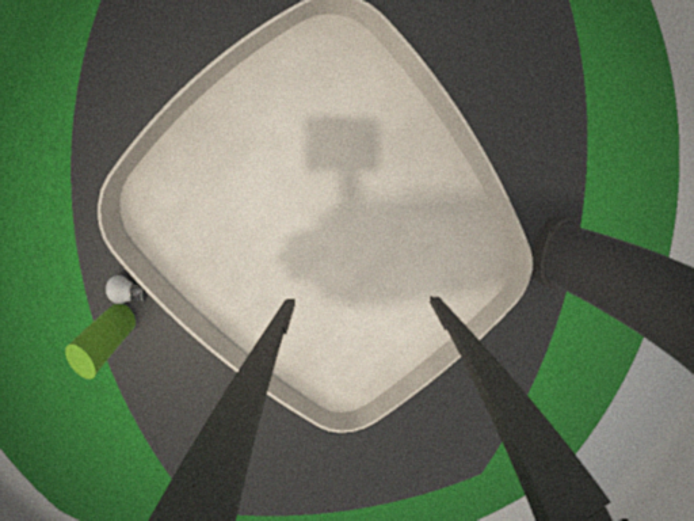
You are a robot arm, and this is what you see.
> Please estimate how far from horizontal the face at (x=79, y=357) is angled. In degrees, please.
1°
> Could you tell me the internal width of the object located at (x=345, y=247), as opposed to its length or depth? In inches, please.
11 inches
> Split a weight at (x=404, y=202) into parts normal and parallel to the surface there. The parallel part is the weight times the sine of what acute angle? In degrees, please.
0°
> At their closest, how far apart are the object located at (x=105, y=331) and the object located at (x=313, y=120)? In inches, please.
2 inches
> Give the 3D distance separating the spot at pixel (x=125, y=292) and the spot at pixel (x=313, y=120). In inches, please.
8 inches
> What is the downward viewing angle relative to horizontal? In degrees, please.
70°
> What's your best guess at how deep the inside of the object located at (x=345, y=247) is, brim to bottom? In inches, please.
1 inch
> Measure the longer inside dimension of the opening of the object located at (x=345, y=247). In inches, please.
13 inches
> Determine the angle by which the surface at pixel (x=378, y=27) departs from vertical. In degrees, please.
1°
